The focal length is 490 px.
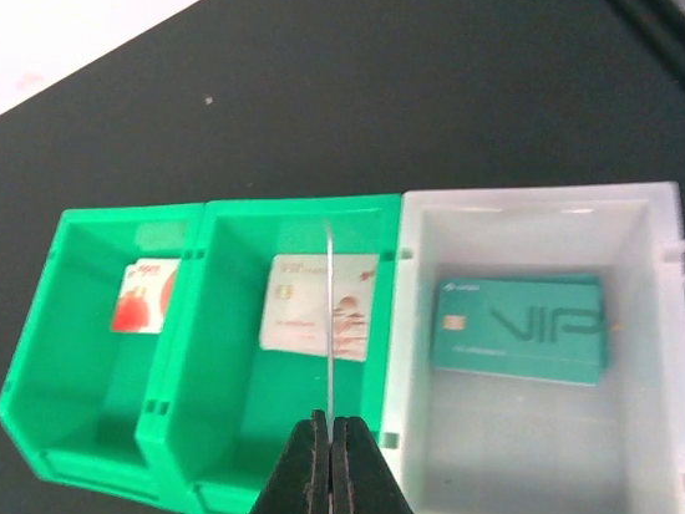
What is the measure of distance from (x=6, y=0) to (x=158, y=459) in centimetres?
46.7

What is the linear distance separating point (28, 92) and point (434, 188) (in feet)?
1.603

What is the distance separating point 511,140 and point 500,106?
30mm

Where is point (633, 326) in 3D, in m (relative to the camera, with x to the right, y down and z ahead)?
(0.141, 0.034, 0.242)

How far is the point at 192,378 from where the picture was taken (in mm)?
264

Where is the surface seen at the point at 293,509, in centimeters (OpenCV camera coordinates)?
(-0.6, 3.3, 6.1)

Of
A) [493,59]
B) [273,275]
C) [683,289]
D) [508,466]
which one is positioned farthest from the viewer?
[493,59]

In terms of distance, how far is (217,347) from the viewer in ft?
0.940

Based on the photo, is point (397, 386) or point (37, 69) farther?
point (37, 69)

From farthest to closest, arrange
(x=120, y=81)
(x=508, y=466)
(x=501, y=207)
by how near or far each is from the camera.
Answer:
1. (x=120, y=81)
2. (x=508, y=466)
3. (x=501, y=207)

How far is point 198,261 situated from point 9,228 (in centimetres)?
31.5

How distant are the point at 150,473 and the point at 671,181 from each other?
355mm

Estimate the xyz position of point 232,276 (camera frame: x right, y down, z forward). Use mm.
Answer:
(-69, 13, 303)

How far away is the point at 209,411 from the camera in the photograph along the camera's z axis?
279 millimetres

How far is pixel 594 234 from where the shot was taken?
252mm

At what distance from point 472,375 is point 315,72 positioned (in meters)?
0.282

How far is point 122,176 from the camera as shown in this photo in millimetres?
445

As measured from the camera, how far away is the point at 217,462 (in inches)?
11.29

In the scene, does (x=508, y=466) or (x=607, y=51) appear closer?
(x=508, y=466)

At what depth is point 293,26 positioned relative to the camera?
0.453 meters

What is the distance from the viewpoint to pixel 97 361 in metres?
0.349

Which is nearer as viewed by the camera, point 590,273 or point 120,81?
point 590,273

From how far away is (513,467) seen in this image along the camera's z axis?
10.30 inches
